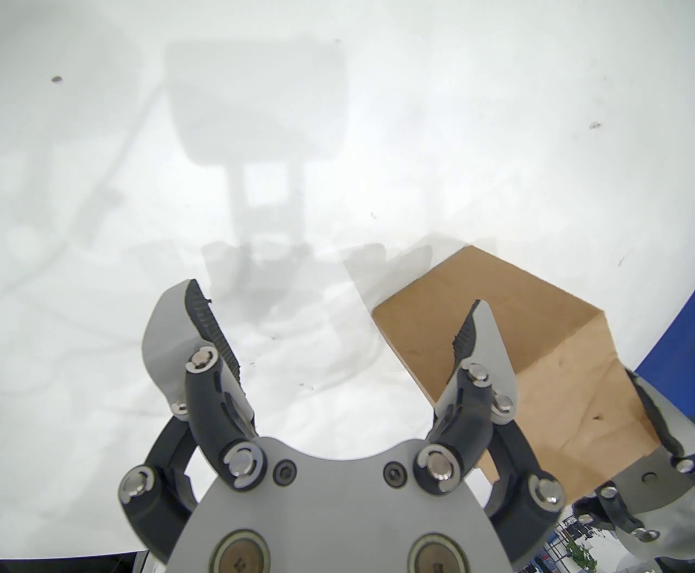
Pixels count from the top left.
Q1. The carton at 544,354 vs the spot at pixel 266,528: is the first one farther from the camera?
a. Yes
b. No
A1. a. Yes

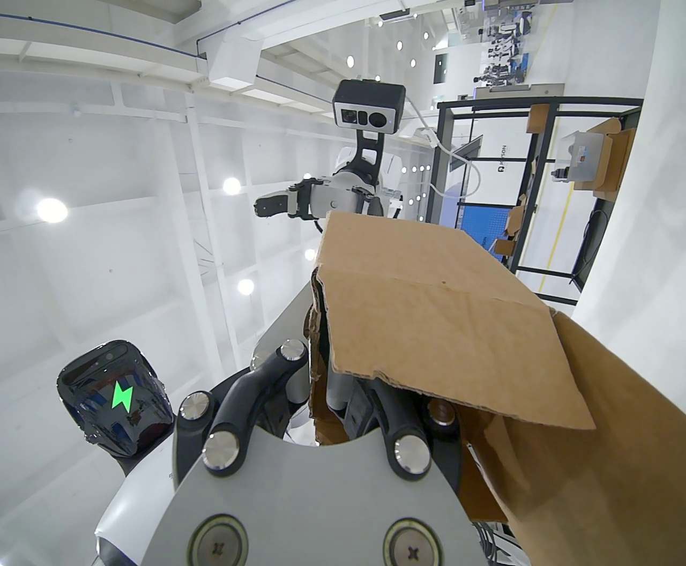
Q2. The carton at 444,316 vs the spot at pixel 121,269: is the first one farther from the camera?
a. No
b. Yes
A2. a. No

